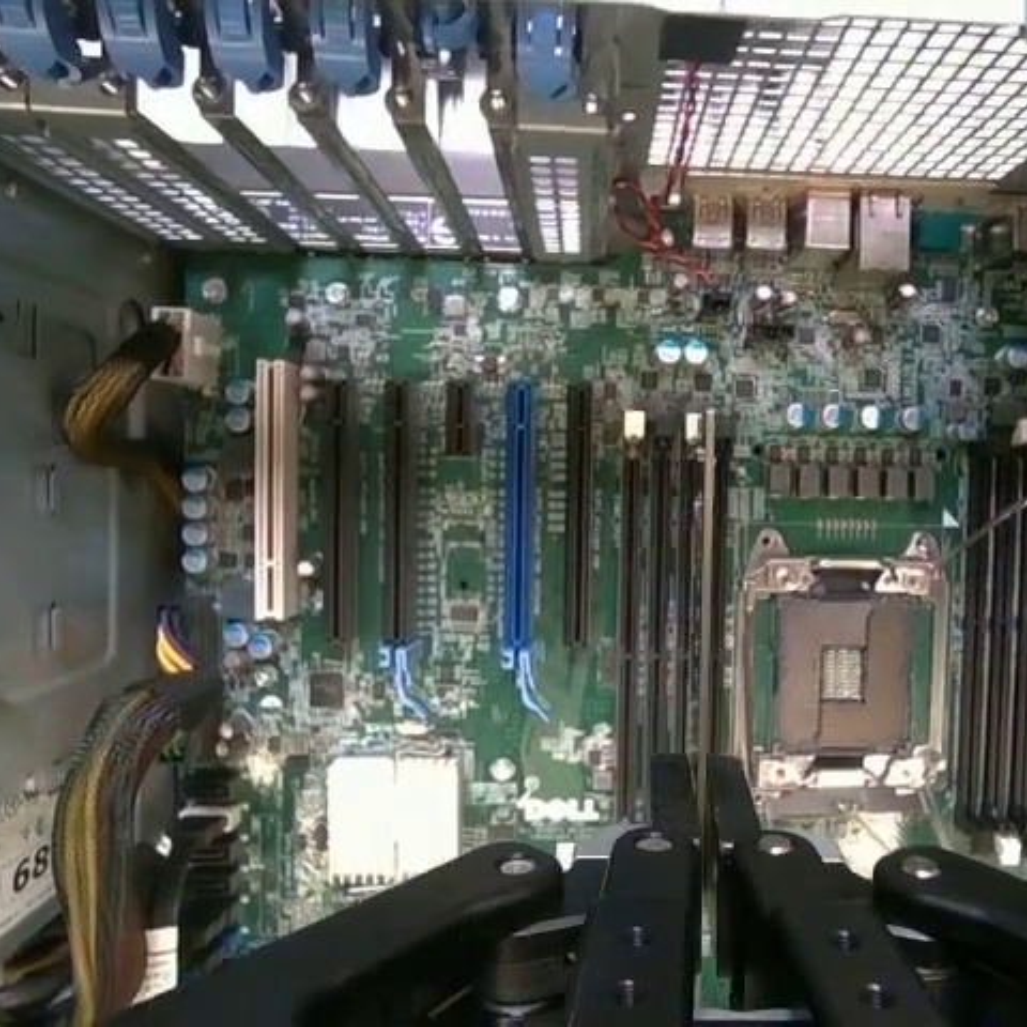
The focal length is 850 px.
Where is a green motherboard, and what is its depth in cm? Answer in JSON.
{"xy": [392, 726], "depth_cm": 29.5}
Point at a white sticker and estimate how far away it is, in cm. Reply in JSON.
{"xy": [3, 856], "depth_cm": 21.4}
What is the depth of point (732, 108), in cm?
20.9
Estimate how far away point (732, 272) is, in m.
0.294
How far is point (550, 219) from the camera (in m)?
0.244
